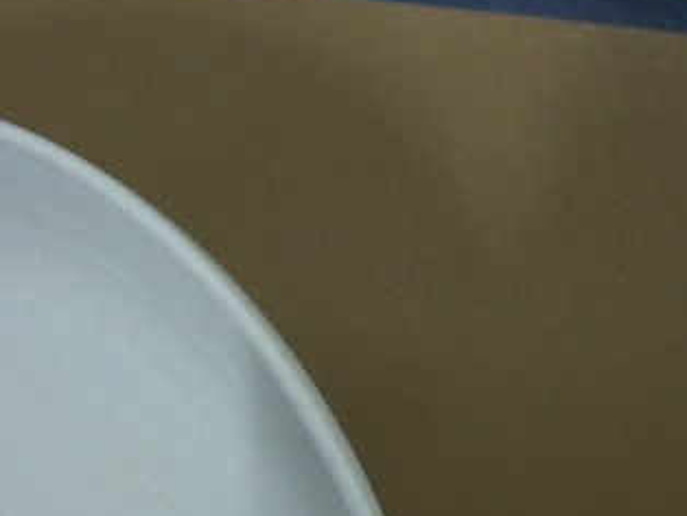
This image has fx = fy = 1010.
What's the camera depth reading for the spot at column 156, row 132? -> about 241 mm
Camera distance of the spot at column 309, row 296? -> about 228 mm
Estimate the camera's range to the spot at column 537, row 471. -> about 215 mm
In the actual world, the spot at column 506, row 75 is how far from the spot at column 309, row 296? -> about 65 mm
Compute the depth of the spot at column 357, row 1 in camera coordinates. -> about 228 mm
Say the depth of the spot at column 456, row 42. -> about 222 mm
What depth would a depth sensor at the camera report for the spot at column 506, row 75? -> about 219 mm
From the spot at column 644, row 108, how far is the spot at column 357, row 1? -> about 67 mm
